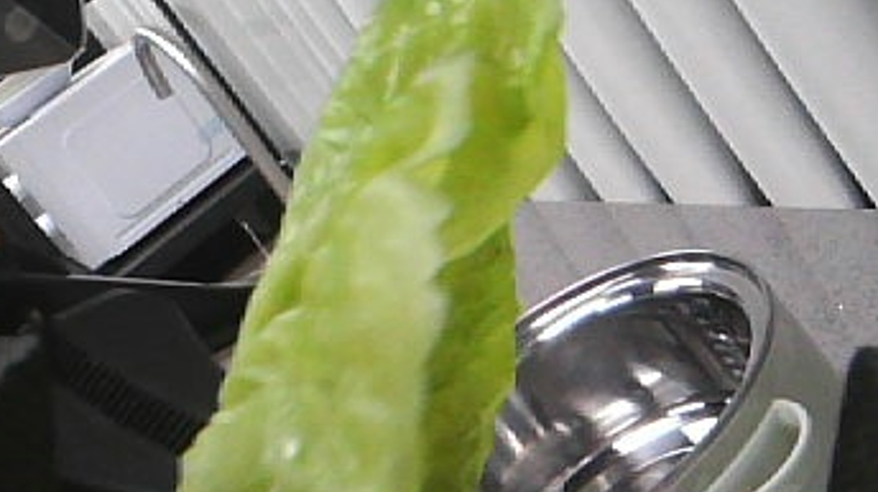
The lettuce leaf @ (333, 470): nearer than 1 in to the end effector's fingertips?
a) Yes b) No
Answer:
a
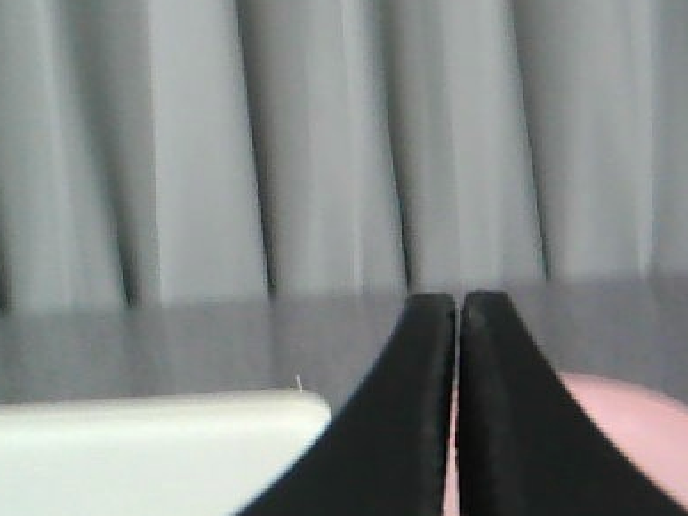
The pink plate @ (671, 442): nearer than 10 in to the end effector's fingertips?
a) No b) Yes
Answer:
a
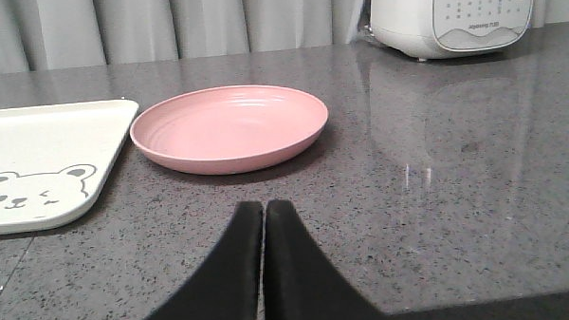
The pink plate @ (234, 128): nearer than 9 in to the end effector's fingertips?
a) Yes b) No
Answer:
b
